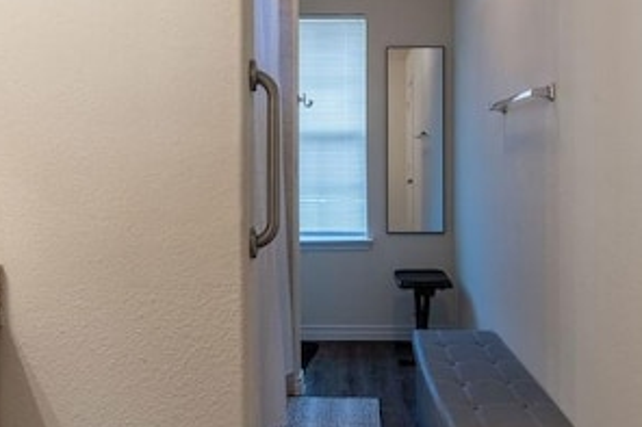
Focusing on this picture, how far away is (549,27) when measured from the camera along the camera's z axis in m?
2.15

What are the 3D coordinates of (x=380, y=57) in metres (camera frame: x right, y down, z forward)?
(0.40, -1.04, 4.19)

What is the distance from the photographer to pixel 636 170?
153 cm

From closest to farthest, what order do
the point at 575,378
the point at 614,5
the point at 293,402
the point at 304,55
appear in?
the point at 614,5
the point at 575,378
the point at 293,402
the point at 304,55

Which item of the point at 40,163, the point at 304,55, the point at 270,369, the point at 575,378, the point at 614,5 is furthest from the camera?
the point at 304,55

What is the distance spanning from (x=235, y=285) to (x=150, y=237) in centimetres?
20

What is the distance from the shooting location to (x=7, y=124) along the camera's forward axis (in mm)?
1360

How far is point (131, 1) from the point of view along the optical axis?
133 cm

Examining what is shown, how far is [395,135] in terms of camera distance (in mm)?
4224

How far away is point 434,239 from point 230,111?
3112mm

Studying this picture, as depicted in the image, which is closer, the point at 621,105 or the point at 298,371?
the point at 621,105

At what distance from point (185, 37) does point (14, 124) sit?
406 mm

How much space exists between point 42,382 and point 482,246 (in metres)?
2.45

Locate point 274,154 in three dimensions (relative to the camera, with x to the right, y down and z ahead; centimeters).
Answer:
(-11, -15, 159)

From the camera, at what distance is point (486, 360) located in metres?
2.65

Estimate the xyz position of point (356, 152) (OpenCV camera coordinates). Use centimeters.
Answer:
(24, -42, 429)

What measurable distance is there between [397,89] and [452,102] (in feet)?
1.20

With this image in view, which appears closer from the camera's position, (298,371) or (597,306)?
(597,306)

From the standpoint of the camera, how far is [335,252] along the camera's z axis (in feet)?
14.1

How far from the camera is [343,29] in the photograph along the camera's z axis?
4200 mm

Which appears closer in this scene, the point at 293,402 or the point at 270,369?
the point at 270,369

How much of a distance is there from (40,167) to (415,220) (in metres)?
3.15

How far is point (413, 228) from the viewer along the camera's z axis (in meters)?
4.27
